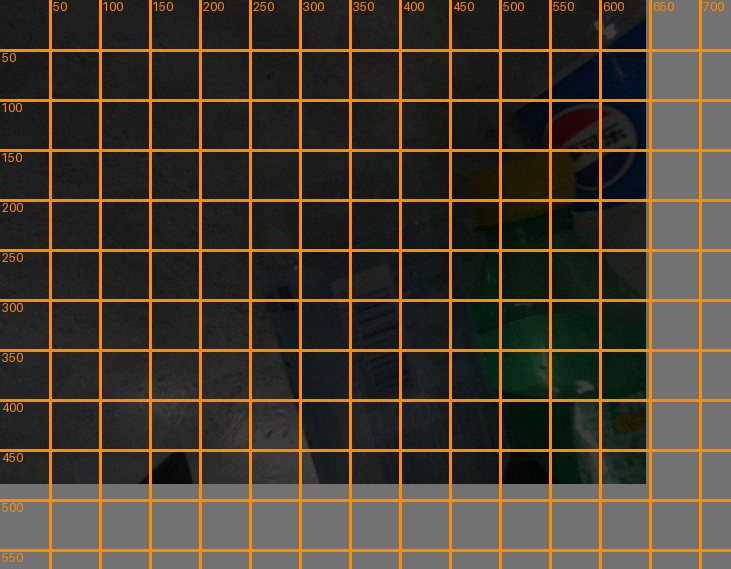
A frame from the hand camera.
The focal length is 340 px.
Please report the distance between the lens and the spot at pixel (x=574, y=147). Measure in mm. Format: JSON {"value_mm": 107}
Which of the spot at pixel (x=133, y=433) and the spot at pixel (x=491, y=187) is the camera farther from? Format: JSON {"value": "spot at pixel (x=133, y=433)"}
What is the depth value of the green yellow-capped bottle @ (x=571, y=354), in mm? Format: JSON {"value_mm": 90}
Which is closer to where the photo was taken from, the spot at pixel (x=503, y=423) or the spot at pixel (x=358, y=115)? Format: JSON {"value": "spot at pixel (x=503, y=423)"}
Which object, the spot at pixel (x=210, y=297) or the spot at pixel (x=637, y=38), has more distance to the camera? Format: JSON {"value": "spot at pixel (x=210, y=297)"}
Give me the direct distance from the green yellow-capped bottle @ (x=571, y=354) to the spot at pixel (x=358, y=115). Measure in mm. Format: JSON {"value_mm": 104}
